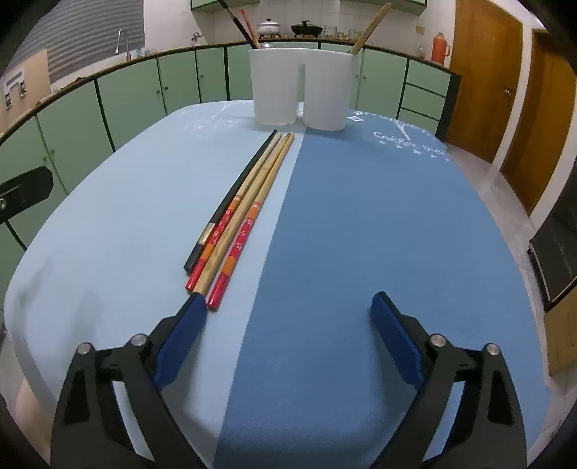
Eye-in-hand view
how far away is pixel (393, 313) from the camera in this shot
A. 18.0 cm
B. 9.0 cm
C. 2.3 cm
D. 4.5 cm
B
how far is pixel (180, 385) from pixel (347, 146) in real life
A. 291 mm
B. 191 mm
A
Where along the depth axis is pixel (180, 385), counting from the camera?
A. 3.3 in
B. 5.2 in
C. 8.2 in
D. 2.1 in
A
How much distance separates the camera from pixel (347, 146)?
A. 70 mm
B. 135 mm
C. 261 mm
C
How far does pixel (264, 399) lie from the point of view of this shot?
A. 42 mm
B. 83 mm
B
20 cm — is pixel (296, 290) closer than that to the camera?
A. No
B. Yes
B
